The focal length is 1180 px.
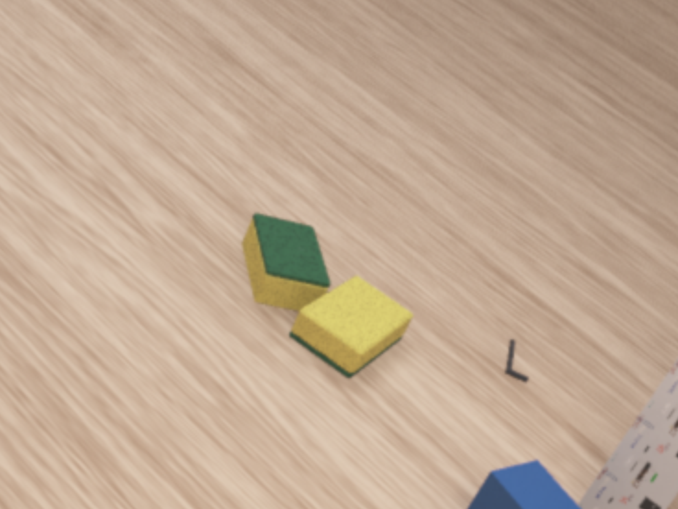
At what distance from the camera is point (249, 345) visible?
3.502 ft

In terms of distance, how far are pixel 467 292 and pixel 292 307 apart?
0.25m

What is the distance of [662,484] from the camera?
0.98 m

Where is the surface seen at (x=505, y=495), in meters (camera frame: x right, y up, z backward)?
(0.134, -0.193, -0.937)

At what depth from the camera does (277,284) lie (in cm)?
111.8

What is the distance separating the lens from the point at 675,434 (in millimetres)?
963

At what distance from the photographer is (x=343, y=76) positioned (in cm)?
168.4

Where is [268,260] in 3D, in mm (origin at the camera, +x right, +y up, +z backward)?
(-67, -6, -1120)

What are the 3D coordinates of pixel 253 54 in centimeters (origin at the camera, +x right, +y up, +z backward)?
(-11.5, 27.0, -162.1)

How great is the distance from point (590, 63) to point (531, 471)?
140.2 centimetres

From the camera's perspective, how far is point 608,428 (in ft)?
3.89

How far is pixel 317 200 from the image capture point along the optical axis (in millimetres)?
1348

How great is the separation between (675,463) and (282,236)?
0.43 m

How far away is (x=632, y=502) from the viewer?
1000 mm

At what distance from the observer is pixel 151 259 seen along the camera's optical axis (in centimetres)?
112.2
